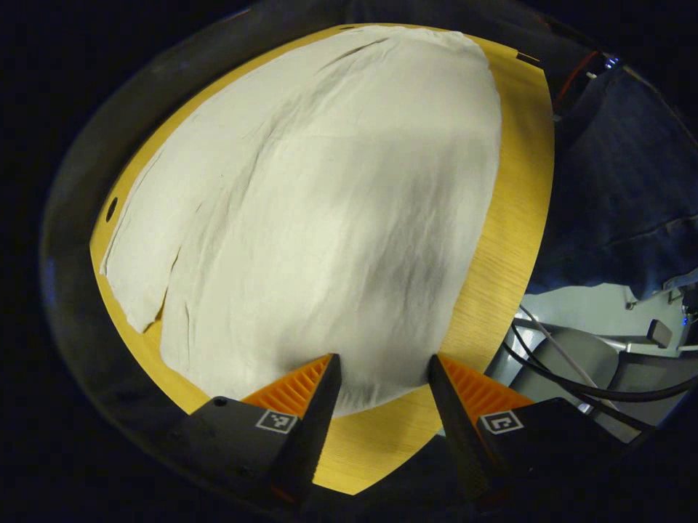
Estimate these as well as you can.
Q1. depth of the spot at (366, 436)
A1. approximately 0.127 metres

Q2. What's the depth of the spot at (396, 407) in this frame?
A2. approximately 0.125 metres

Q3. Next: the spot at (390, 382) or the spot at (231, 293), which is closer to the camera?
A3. the spot at (390, 382)

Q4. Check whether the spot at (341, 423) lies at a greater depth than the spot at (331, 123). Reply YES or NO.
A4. NO

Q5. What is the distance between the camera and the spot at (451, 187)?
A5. approximately 0.133 metres

